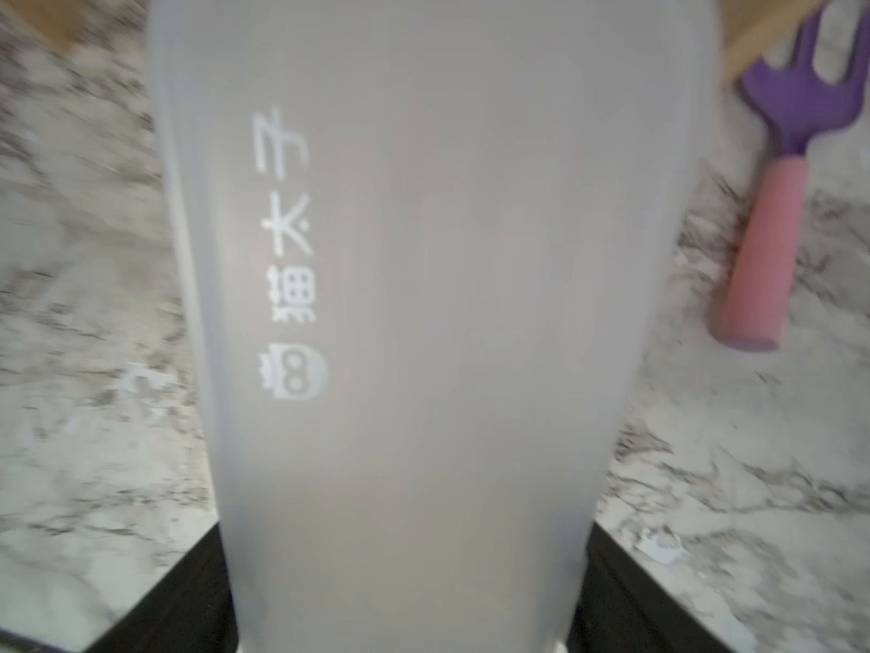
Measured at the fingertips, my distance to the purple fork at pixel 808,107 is 31.2 centimetres.
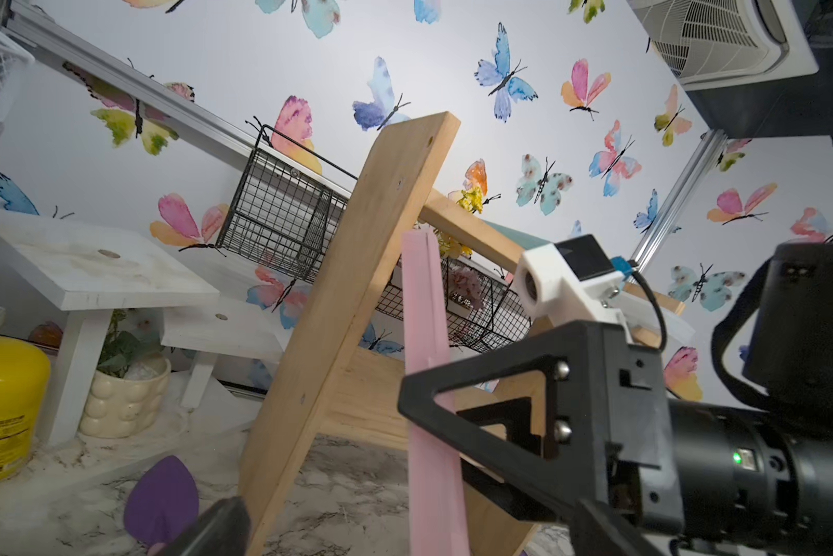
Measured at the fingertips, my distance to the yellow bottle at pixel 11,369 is 41.0 centimetres.
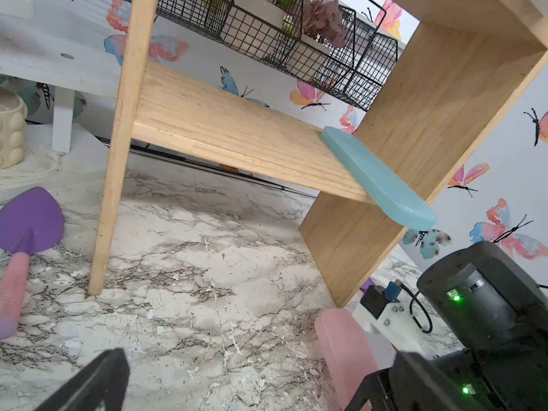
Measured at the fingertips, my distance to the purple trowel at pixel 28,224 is 39.2 centimetres.
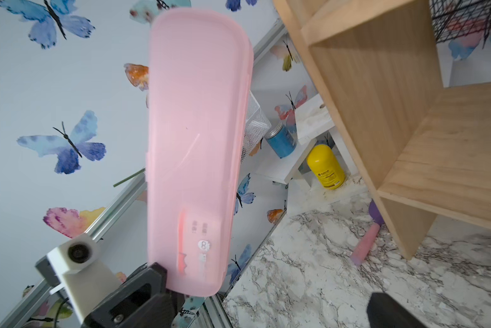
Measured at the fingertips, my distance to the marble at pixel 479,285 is 42.7 centimetres.
